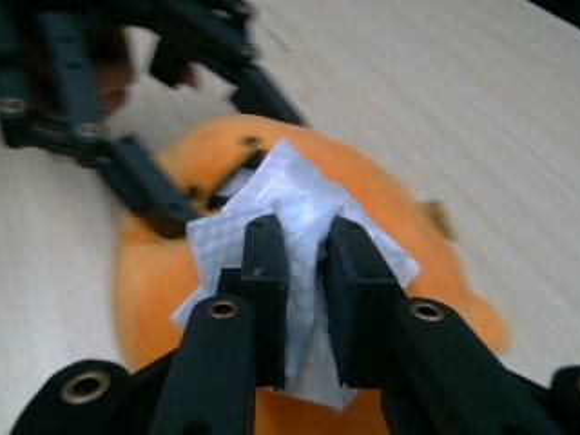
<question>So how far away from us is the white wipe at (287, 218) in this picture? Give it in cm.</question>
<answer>The white wipe at (287, 218) sits about 9.0 centimetres away.</answer>
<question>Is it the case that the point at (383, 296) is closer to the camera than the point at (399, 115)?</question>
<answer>yes</answer>
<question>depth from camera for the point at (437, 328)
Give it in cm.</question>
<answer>Roughly 6.4 centimetres from the viewpoint.</answer>
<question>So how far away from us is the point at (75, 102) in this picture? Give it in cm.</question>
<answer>Looks like 12.4 centimetres.</answer>
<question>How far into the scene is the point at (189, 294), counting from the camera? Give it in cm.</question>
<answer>Estimated at 9.7 centimetres.</answer>
